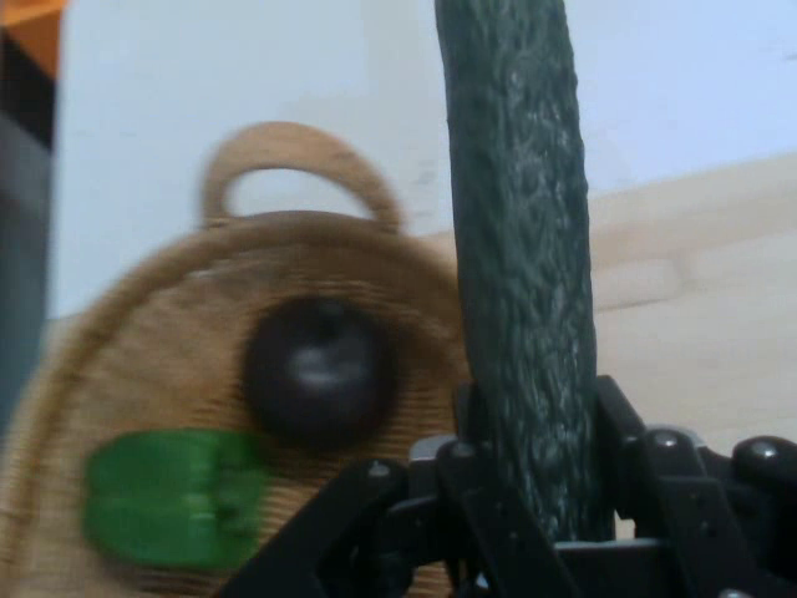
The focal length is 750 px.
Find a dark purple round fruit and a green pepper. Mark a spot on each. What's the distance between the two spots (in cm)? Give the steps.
Dark purple round fruit: at (318, 371), depth: about 34.8 cm
Green pepper: at (173, 497), depth: about 34.4 cm
Offset across the image: about 8.6 cm
Depth offset = 34.8 - 34.4 = 0.4 cm
Total distance = sqrt(offset across the image^2 + depth offset^2) = sqrt(8.6^2 + 0.4^2) = 8.6 cm
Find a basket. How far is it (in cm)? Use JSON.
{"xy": [151, 361], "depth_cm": 38.3}
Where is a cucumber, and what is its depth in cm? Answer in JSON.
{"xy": [524, 249], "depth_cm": 15.8}
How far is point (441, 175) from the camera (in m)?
0.450
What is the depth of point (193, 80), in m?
0.518
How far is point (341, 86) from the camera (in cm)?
49.2
